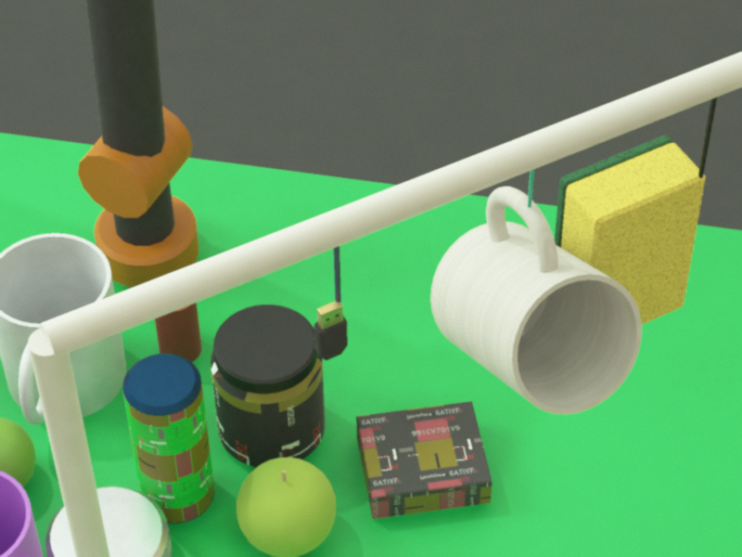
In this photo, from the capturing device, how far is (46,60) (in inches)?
118.94

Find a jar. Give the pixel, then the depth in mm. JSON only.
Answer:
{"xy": [267, 384], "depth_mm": 1293}

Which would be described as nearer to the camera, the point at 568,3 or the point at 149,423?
the point at 149,423

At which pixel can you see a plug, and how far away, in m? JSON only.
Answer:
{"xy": [330, 330], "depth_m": 0.929}

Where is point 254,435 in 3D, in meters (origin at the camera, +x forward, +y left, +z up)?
(1.333, 0.083, -0.112)

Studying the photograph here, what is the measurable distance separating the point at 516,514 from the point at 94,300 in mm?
359

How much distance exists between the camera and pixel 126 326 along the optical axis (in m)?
0.848

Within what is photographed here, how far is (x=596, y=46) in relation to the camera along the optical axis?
303.4 centimetres

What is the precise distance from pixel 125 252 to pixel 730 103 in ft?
5.516

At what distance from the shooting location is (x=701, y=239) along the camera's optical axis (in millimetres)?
1518

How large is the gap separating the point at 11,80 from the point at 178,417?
6.066 feet

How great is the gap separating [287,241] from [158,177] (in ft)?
1.818

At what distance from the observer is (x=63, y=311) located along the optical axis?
1.439 meters

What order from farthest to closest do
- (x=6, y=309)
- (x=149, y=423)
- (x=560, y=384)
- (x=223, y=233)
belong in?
(x=223, y=233) > (x=6, y=309) > (x=149, y=423) > (x=560, y=384)

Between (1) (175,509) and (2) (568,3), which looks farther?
(2) (568,3)

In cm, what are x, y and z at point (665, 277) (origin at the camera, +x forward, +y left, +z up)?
(105.5, -16.7, 0.1)

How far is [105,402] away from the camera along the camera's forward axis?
1.405 metres

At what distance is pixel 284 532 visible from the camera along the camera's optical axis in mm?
1274

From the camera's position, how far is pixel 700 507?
1.342m
